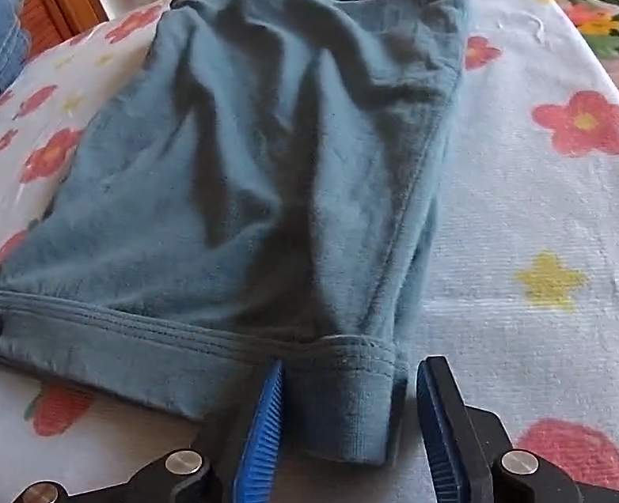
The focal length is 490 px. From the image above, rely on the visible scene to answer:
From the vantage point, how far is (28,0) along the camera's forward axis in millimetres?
1095

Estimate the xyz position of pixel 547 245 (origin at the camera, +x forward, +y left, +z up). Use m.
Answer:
(0.154, -0.077, 0.002)

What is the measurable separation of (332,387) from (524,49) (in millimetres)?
214

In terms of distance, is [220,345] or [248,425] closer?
[248,425]

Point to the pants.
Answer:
[259,150]

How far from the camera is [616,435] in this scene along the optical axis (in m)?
0.110

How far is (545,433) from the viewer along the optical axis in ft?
0.385

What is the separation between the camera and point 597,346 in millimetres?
127

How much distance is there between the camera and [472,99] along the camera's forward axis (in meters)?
0.213

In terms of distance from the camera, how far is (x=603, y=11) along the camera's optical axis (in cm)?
74.8

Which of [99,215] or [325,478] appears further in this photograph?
[99,215]

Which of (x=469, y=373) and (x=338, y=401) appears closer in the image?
(x=338, y=401)

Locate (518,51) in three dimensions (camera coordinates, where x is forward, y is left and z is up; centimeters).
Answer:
(23.7, -10.8, 10.6)

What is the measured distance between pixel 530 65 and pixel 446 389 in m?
0.194

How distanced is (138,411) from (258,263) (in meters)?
0.062

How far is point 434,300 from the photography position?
0.498 feet

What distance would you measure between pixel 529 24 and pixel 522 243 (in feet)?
0.566

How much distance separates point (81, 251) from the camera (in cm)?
19.0
